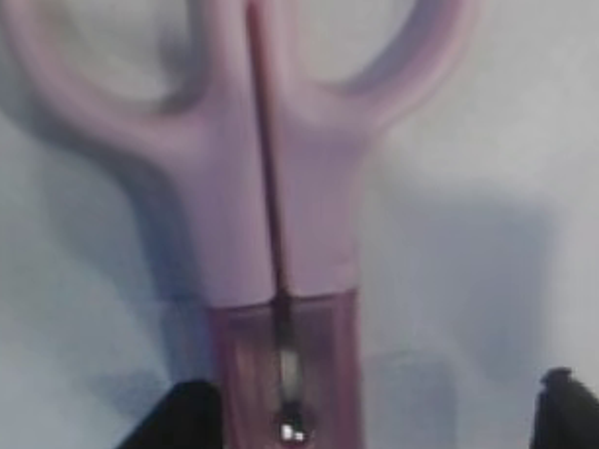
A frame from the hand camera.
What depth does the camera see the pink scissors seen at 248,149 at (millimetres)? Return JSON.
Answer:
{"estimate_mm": 114}
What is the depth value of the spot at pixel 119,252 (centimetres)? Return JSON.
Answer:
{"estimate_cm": 11.9}
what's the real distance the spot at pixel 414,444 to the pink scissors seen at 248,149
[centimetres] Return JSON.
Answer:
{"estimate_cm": 4.8}
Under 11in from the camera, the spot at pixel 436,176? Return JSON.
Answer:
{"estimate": true}
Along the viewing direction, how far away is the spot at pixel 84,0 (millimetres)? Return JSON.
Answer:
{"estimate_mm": 109}
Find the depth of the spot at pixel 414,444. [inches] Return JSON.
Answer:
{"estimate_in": 5.2}
